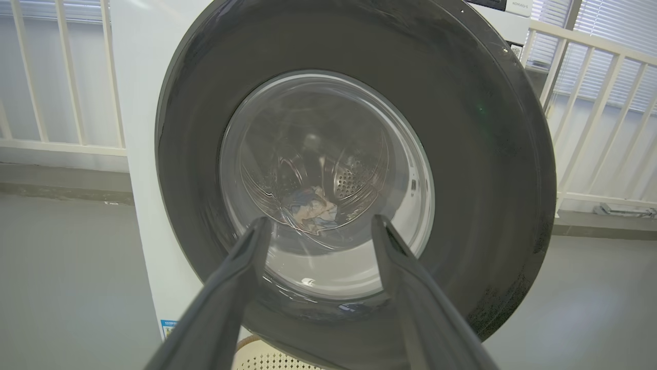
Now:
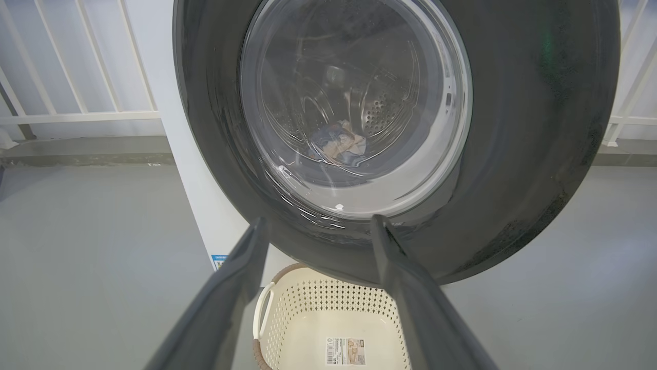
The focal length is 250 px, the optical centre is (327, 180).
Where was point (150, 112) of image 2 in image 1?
[117, 149]
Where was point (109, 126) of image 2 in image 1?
[69, 157]
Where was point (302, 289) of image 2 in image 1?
[258, 363]
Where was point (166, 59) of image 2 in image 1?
[148, 120]
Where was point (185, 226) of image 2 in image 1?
[134, 278]
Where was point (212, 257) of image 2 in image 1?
[161, 322]
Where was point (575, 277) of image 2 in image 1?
[531, 349]
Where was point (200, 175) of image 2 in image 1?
[163, 234]
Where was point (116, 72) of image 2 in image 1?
[89, 105]
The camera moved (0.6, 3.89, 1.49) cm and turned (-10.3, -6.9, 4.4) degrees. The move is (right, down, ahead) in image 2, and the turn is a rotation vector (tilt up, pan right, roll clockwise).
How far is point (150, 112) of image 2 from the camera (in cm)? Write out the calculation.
Same point in image 1: (117, 149)
Lens distortion: small
Without the rotation = (117, 149) rotated by (10.3, 6.9, -4.4) degrees = (155, 121)
Shift in y = 121 - 112 = 9 px, too small to triangulate
Depth ~ 108.1 cm
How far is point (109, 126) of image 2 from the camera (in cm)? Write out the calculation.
Same point in image 1: (69, 157)
Lens distortion: too large to triangulate
Depth ~ 114.1 cm
